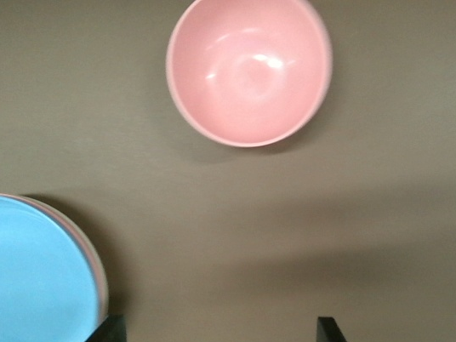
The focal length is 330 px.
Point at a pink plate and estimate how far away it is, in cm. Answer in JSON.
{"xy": [248, 61], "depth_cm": 31.6}
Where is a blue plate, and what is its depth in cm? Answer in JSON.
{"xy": [35, 297], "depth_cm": 35.4}
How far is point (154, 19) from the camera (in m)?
0.327
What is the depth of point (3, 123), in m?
0.344
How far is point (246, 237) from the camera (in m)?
0.346
